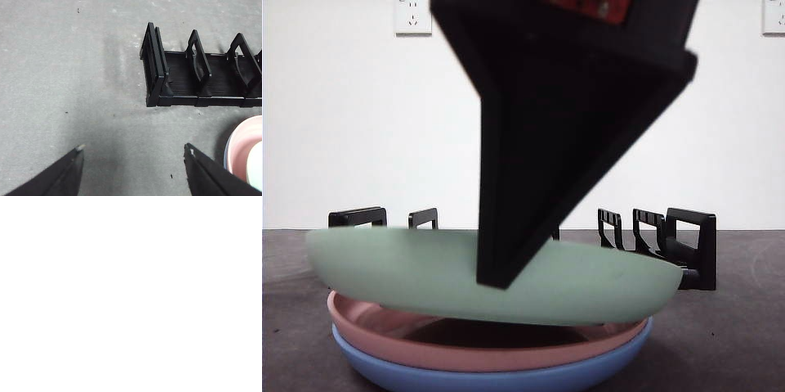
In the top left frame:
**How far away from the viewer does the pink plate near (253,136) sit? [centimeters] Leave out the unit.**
36.3

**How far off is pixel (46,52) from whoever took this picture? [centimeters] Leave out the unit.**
41.5

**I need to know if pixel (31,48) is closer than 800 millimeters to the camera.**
yes

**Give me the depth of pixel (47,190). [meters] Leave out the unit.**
0.082

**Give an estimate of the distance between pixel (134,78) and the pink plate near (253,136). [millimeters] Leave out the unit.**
216

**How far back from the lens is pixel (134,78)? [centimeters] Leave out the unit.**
41.2

